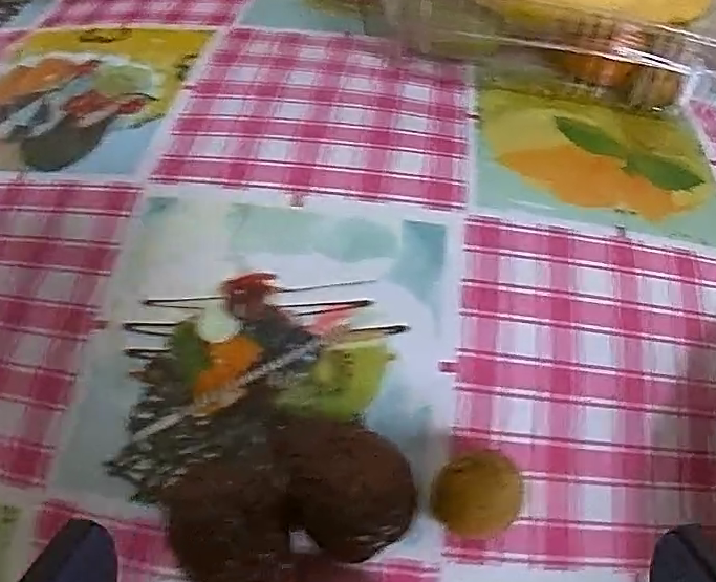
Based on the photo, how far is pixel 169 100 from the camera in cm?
27.7

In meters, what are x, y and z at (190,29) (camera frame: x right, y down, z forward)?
(-0.090, -0.140, 0.316)

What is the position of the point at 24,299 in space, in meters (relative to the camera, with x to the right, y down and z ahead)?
(-0.124, 0.001, 0.217)

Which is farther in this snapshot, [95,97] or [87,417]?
[95,97]

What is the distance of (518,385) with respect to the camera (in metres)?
0.20

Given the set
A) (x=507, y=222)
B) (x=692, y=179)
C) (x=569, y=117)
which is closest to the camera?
(x=507, y=222)

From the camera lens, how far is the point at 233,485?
0.16 metres

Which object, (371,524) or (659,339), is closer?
(371,524)

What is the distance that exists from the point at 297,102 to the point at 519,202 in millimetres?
107

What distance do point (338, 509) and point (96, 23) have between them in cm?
30.3

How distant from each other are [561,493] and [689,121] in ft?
0.70

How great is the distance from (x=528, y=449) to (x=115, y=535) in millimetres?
130

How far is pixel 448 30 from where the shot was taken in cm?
27.4

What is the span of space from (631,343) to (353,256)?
0.10 meters

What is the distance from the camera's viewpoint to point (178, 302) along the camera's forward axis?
21.8cm

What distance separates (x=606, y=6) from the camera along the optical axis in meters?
0.25

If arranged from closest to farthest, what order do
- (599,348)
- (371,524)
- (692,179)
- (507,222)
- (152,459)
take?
1. (371,524)
2. (152,459)
3. (599,348)
4. (507,222)
5. (692,179)

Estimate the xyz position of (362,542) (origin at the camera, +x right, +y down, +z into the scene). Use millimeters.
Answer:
(1, 64, 157)

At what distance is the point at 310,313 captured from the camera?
216mm

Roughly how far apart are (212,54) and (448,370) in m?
0.20

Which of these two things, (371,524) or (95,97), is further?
(95,97)

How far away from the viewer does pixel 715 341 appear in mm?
212

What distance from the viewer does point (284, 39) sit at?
12.29 inches
